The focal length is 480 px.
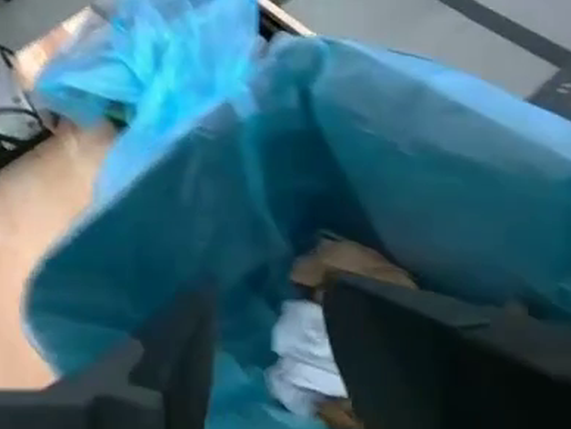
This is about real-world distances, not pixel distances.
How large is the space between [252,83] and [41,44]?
551 mm

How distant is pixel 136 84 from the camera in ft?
1.544

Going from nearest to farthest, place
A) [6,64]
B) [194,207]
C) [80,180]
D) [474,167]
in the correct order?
[474,167]
[194,207]
[80,180]
[6,64]

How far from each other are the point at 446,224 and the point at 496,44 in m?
1.502

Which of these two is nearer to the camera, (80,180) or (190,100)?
(190,100)

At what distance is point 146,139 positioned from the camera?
1.347ft

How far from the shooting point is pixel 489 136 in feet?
0.667

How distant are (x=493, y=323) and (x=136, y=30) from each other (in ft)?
1.652

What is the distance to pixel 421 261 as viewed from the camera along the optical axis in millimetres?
280

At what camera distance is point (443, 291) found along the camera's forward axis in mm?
286

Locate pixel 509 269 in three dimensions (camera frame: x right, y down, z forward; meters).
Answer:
(0.102, 0.025, 0.234)

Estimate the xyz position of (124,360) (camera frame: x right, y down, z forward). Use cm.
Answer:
(-2.2, 2.0, 6.3)

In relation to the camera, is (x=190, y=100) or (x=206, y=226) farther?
(x=190, y=100)

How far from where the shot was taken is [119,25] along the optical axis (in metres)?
0.521

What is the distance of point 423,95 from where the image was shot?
8.40 inches

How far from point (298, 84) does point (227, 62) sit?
0.851 ft

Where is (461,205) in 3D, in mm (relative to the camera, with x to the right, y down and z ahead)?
(79, -4, 228)

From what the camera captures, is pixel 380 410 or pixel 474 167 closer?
pixel 380 410

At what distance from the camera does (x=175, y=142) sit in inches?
8.61

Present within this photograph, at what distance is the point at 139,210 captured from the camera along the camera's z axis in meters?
0.217

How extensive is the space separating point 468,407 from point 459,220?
179 mm

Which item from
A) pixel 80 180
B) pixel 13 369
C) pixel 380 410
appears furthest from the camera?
pixel 80 180

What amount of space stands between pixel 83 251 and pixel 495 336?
0.605ft
